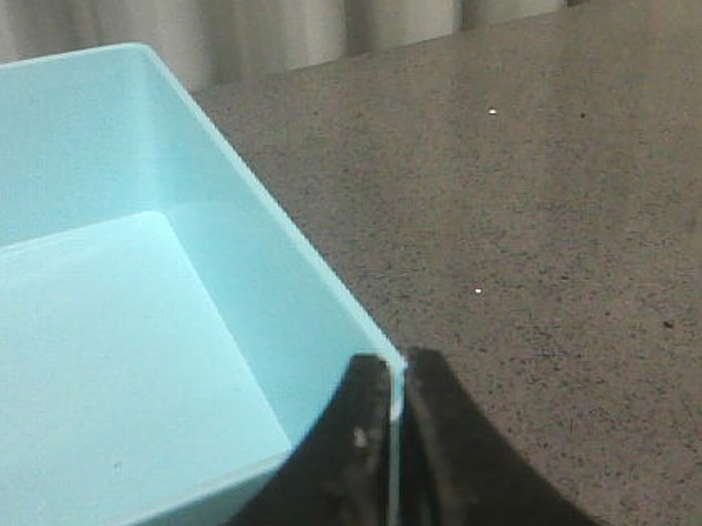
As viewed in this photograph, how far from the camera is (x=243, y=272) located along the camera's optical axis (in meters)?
0.330

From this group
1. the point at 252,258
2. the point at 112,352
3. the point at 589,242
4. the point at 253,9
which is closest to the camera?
the point at 252,258

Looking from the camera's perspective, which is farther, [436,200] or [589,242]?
[436,200]

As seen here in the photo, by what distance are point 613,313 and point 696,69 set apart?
1.131 feet

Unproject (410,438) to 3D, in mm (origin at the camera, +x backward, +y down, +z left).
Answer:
(-97, 20, -7)

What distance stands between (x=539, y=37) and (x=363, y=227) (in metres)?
0.350

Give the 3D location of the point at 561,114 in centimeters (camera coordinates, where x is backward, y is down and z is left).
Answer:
(-58.9, -10.9, -15.4)

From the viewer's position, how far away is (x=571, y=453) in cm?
32.9

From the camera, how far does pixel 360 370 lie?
4.21 inches

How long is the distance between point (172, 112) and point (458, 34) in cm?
41.9

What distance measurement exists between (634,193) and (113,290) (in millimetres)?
304

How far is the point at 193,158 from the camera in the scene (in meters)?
0.366

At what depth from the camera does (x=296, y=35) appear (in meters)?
0.679

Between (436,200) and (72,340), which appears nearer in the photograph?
(72,340)

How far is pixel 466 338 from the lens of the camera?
38.7 centimetres

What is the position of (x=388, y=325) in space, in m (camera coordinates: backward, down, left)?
(-0.395, 0.030, -0.018)

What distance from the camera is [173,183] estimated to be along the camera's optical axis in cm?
41.7

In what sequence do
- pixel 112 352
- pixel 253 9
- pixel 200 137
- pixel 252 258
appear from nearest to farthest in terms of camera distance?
pixel 252 258, pixel 200 137, pixel 112 352, pixel 253 9

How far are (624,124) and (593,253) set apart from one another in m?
0.172

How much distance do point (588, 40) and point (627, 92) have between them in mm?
114

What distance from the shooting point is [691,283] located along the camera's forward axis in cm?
41.6

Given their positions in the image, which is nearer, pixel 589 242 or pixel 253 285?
pixel 253 285

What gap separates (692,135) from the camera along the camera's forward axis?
1.813 ft
